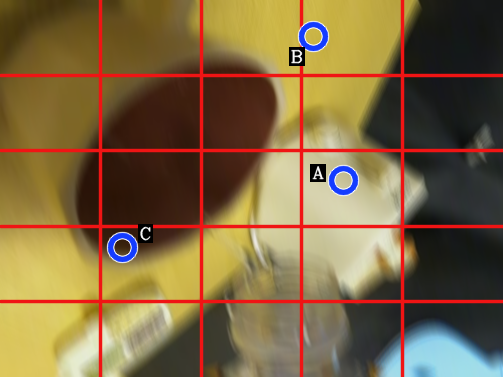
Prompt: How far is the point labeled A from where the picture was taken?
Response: approx. 13.1 inches

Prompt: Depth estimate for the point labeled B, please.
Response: approx. 11.2 inches

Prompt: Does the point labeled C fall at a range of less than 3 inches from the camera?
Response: no

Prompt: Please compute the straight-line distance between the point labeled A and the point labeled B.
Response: approx. 6.8 inches

